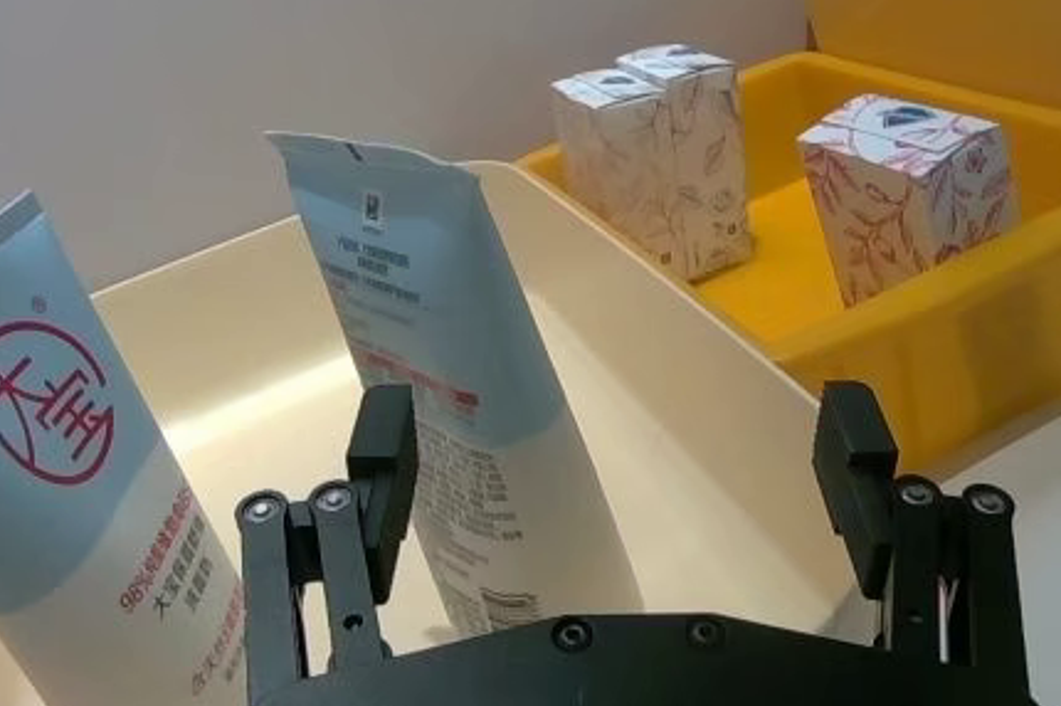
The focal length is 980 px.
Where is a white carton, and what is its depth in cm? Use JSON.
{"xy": [914, 183], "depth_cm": 29.1}
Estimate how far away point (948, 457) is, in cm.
32.4
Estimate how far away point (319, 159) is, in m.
0.203
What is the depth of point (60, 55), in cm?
41.2
